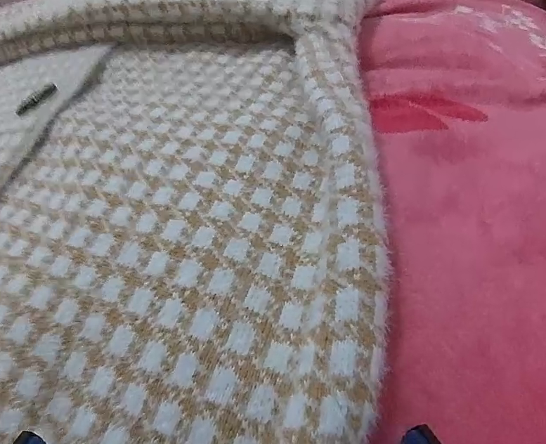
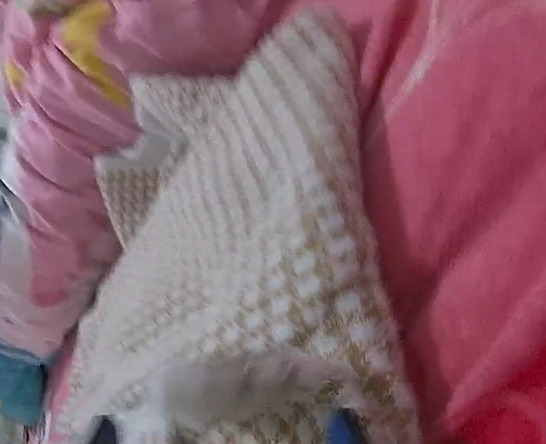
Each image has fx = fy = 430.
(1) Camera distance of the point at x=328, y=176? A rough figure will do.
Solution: about 16 centimetres
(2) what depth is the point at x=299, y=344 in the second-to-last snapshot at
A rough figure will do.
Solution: about 12 centimetres
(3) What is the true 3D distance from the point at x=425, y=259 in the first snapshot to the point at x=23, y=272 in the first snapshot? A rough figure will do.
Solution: about 14 centimetres
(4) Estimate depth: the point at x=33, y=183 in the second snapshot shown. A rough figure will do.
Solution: about 45 centimetres
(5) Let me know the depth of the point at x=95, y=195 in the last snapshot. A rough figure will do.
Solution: about 47 centimetres
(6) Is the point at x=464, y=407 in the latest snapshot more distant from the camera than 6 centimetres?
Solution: yes
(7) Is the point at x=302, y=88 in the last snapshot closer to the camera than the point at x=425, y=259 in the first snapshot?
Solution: no
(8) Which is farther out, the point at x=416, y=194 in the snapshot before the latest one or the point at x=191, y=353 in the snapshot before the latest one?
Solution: the point at x=416, y=194 in the snapshot before the latest one
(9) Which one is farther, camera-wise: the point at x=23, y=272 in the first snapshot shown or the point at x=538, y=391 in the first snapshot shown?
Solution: the point at x=23, y=272 in the first snapshot shown
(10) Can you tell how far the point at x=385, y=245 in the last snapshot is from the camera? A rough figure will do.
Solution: about 15 centimetres
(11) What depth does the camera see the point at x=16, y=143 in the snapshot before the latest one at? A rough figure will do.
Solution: about 18 centimetres
